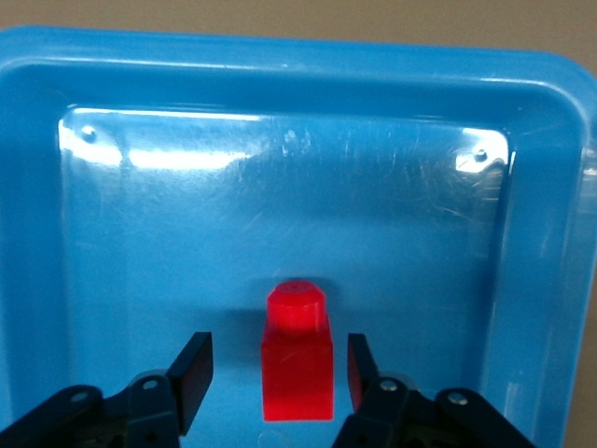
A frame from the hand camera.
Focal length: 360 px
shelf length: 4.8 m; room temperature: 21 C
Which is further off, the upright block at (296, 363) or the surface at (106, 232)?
The surface at (106, 232)

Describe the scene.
A shiny blue plastic tray sits on a brown surface, with light reflecting off it. A red block is in the tray, between the two black fingers of a gripper.

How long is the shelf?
4.8 m

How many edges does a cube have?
A cube has 12 edges.

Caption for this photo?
Gripper over a tray

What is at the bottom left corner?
It's a black gripper finger with screws or bolts in it.

